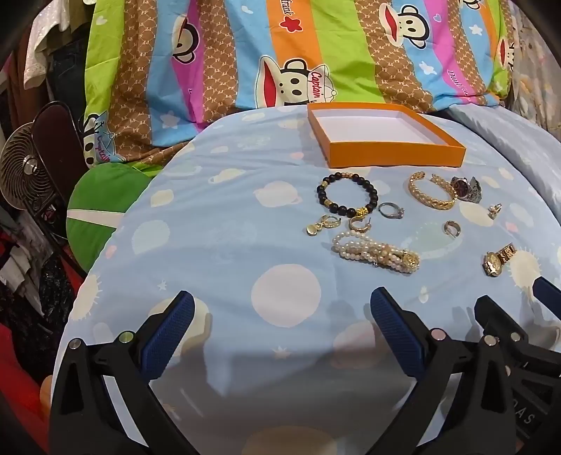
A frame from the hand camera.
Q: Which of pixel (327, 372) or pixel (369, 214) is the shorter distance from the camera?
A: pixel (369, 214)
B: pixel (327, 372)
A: B
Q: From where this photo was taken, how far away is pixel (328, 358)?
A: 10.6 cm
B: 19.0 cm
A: A
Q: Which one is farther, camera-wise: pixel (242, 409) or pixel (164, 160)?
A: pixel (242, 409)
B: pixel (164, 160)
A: B
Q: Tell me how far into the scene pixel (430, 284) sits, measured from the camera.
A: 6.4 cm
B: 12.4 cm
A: B
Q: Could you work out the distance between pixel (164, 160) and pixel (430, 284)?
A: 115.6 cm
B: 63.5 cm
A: B
